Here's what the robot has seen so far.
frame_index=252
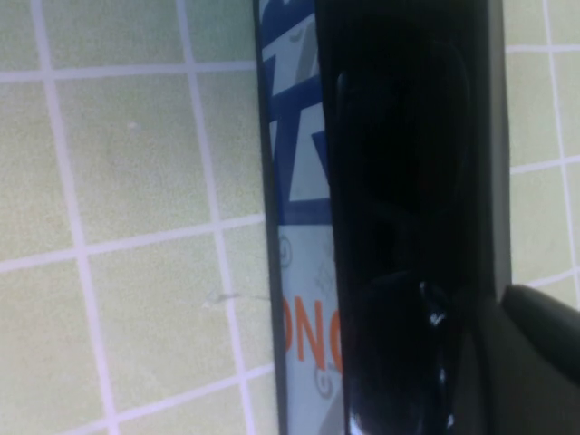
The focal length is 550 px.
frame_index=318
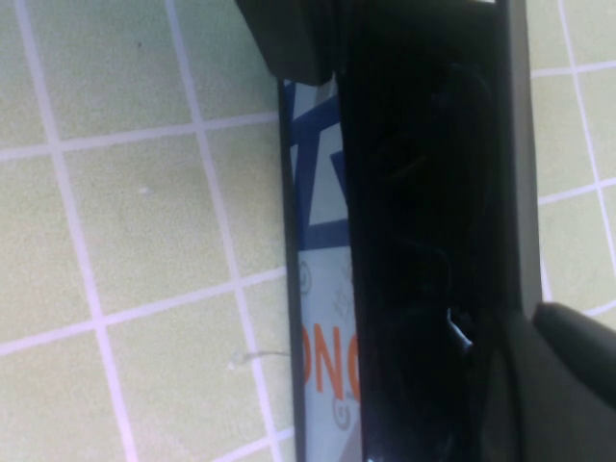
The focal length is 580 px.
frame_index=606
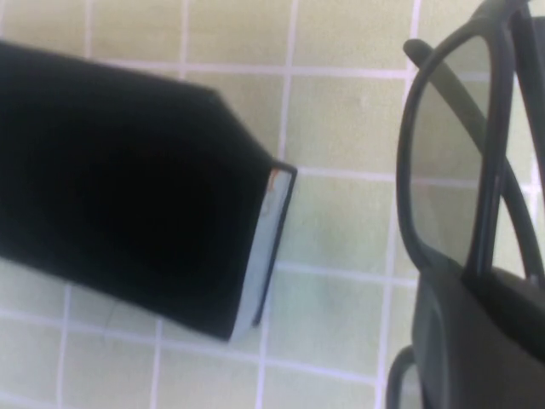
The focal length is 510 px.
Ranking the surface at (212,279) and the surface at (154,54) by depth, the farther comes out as the surface at (154,54).
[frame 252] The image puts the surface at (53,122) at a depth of 15.3 centimeters.
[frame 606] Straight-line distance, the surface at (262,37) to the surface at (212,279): 10.3 centimeters.
